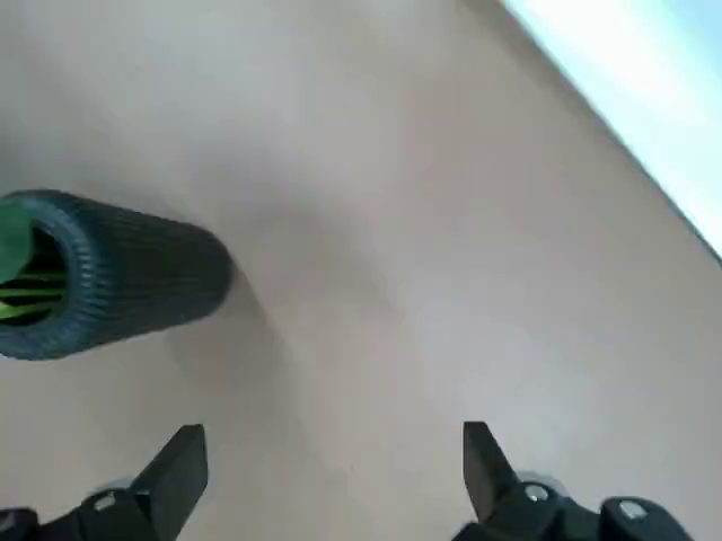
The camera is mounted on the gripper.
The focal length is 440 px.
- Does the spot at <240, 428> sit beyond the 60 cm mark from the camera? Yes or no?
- No.
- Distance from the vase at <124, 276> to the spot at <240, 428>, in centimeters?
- 22.1 cm.
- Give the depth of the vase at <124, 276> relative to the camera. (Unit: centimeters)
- 26.3 cm.
